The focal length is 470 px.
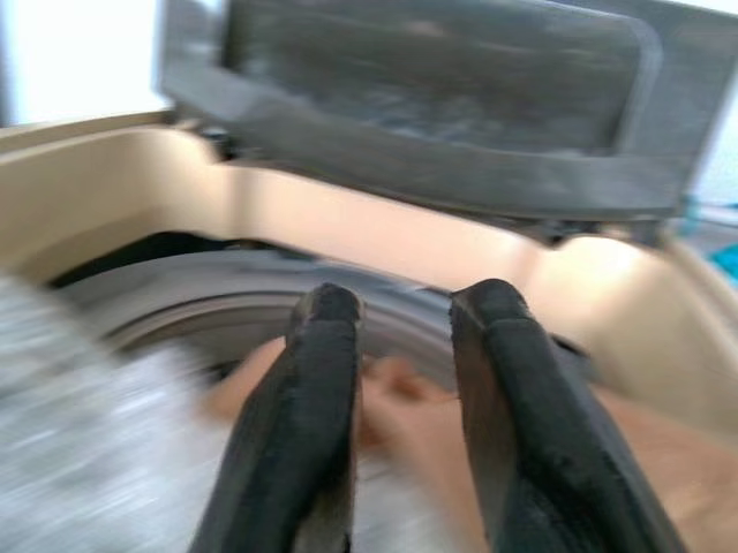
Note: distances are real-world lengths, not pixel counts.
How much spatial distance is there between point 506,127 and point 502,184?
4.6 centimetres

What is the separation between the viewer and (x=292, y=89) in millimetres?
392

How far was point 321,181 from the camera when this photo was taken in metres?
0.41

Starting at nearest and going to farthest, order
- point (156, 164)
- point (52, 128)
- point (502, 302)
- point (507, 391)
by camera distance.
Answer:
point (507, 391)
point (502, 302)
point (52, 128)
point (156, 164)

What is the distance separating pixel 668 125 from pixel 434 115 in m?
0.17

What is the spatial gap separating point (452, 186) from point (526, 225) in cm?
7.1

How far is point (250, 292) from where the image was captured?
0.43 m

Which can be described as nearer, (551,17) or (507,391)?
(507,391)

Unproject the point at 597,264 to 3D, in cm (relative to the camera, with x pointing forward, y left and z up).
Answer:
(36.5, -18.5, 0.4)

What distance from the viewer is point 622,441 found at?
0.06 m

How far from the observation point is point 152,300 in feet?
1.30

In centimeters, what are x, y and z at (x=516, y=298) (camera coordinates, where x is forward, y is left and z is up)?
(8.8, -2.9, -0.6)

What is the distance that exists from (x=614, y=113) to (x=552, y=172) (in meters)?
0.06

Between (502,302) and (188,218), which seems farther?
(188,218)

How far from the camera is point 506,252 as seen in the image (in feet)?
1.31

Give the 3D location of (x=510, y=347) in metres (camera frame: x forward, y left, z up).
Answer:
(0.068, -0.021, -0.012)

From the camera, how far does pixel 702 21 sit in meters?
0.31

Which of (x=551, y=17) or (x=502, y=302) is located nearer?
(x=502, y=302)

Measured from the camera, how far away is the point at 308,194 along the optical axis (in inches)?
16.61

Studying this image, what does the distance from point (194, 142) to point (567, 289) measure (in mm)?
345

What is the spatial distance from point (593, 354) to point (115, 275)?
41.0 cm

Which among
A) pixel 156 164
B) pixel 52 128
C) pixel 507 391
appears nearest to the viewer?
pixel 507 391

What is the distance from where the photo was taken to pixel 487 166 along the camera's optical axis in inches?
14.82
